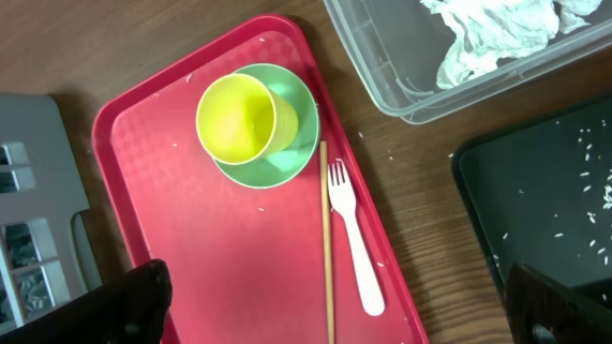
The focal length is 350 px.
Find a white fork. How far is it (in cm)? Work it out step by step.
Location: (343, 199)
Opposite edges: (333, 164), (375, 315)
Apparent span = √((375 − 333)² + (315 − 164)²) = 157 px
Real span ≈ 15.8 cm
Depth = focal length × real span ÷ apparent span = 350 × 15.8 ÷ 157 = 35.2 cm
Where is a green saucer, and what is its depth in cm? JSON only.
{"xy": [269, 172], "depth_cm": 33.9}
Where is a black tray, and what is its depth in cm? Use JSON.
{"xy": [519, 166], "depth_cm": 32.1}
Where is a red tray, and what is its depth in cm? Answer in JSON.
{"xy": [240, 252], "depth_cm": 39.2}
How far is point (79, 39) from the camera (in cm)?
45.2
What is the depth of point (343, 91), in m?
0.36
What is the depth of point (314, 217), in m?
0.37
